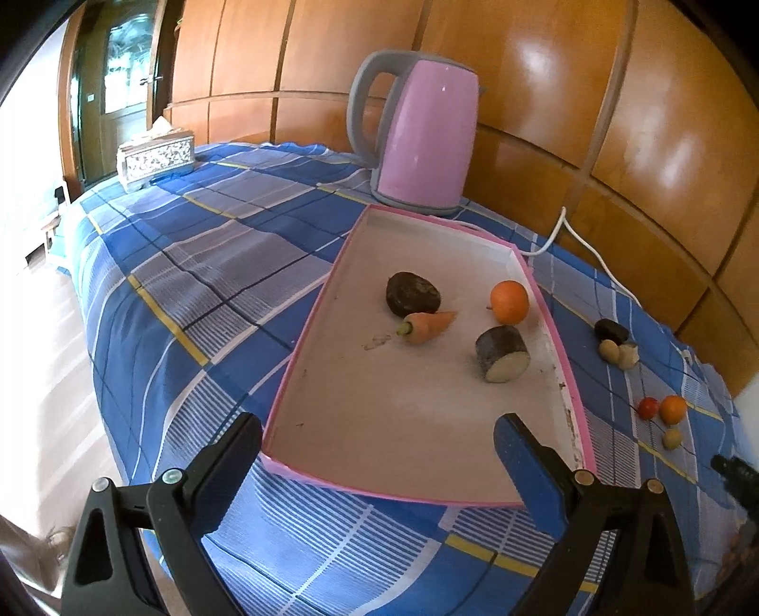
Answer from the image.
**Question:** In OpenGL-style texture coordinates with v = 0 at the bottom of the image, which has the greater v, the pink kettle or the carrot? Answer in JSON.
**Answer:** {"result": "the pink kettle"}

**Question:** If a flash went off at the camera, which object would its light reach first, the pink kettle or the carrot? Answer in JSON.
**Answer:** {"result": "the carrot"}

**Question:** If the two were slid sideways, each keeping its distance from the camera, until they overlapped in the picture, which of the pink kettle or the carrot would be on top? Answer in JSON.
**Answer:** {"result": "the carrot"}

